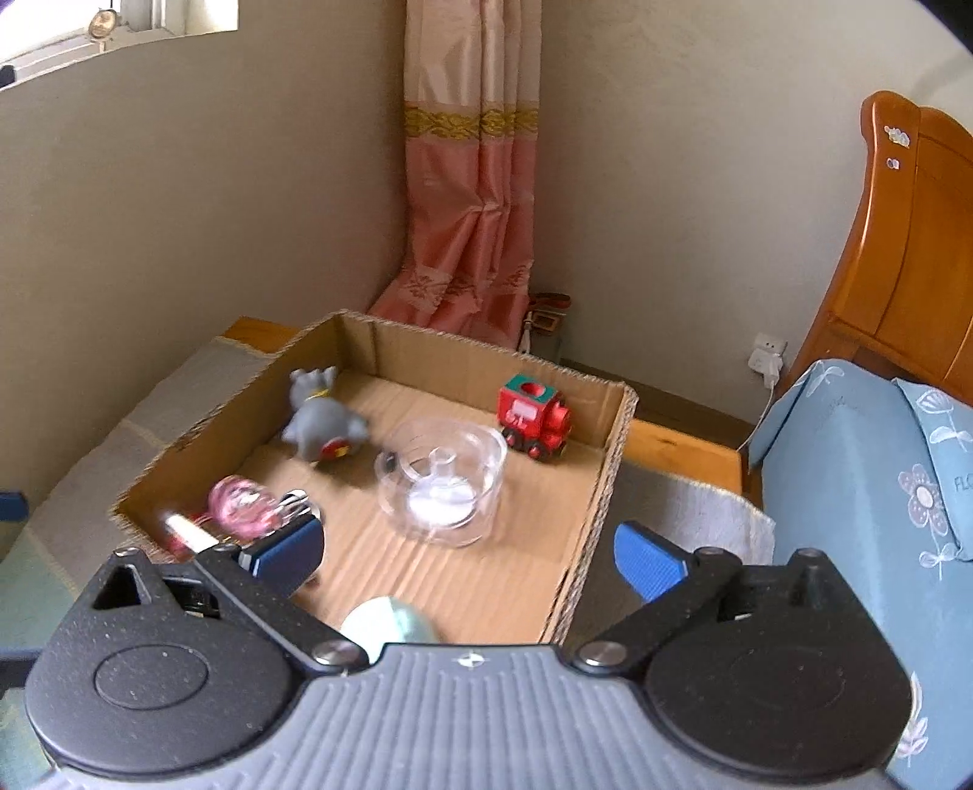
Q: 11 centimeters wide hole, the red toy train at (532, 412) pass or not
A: yes
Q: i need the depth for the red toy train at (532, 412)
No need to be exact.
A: Measured from the camera, the red toy train at (532, 412) is 31 centimeters away.
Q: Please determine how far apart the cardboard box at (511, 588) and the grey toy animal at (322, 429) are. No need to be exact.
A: The grey toy animal at (322, 429) lies at a distance from the cardboard box at (511, 588) of about 16 centimeters.
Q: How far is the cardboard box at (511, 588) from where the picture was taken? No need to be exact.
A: From the viewpoint of this photo, the cardboard box at (511, 588) is 25 centimeters away.
